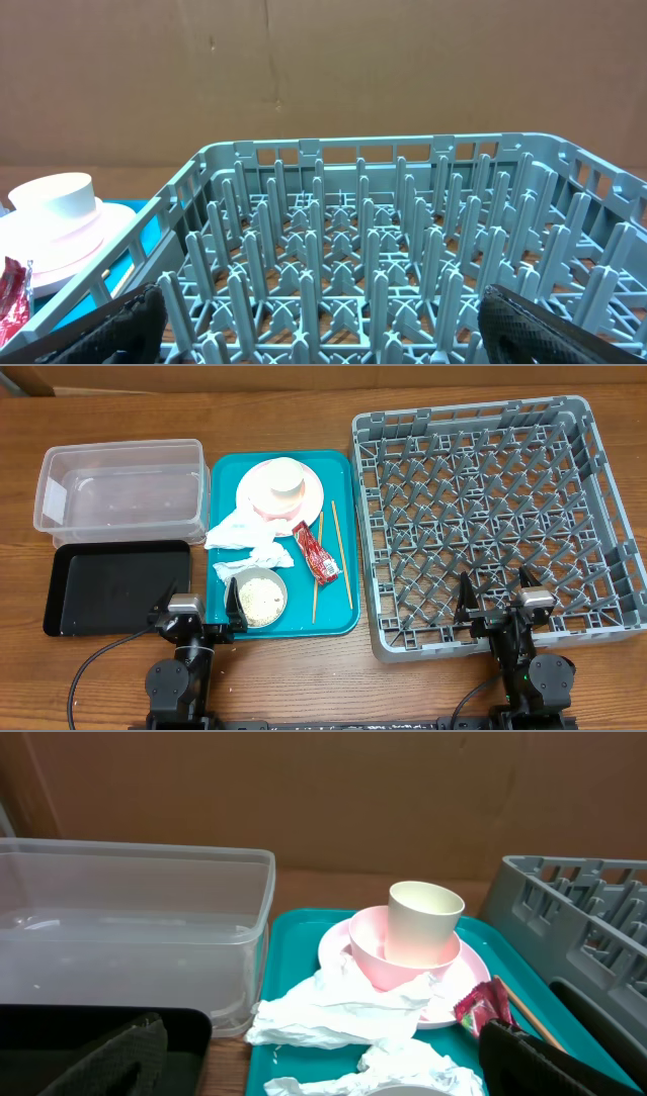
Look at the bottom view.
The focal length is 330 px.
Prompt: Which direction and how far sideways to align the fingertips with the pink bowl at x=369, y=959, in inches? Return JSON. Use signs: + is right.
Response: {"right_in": 1.7}

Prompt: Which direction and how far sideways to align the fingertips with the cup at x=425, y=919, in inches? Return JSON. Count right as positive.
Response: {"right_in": 3.7}

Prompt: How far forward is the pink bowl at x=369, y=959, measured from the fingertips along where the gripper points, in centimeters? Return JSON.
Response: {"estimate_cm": 20.1}

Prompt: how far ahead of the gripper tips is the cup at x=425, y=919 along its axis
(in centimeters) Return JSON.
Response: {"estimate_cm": 20.7}

